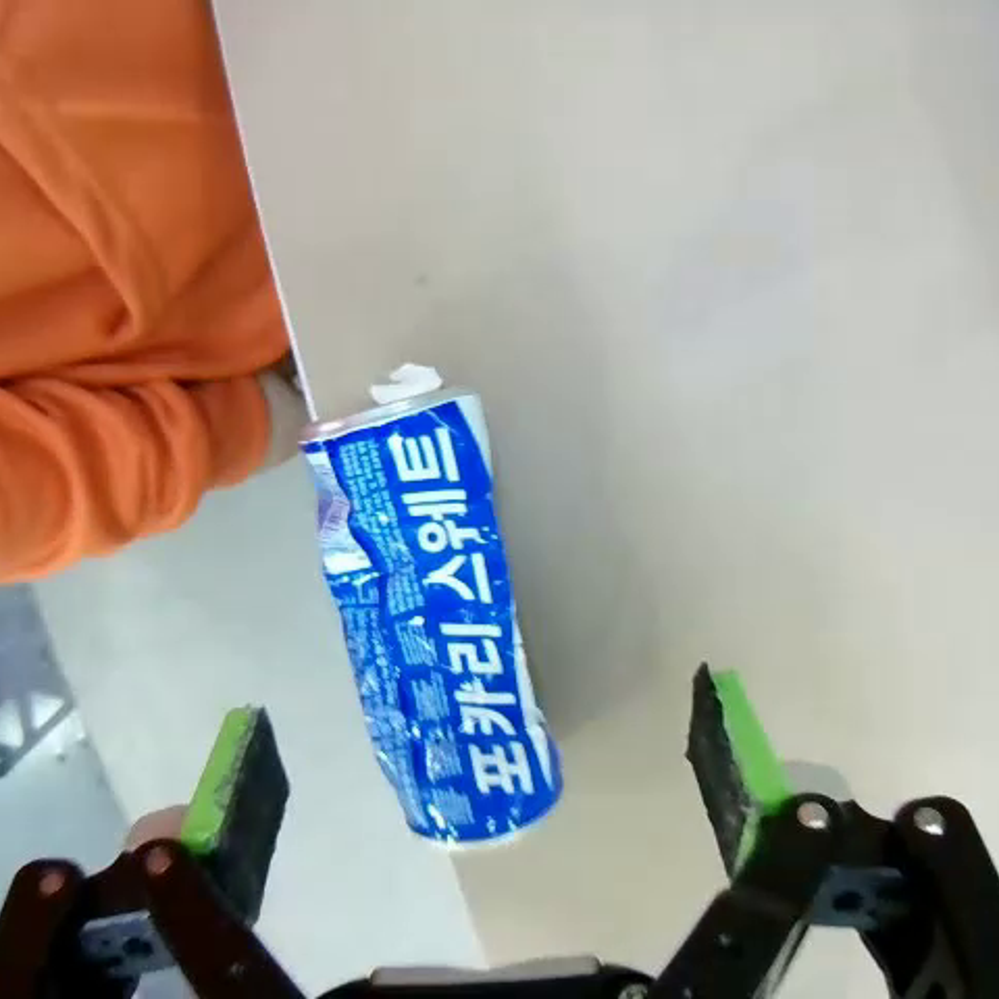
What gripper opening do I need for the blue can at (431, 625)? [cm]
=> Roughly 4.9 cm.
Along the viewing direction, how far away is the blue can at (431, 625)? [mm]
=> It's about 202 mm away.
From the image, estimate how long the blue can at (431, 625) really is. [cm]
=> Approximately 14.0 cm.
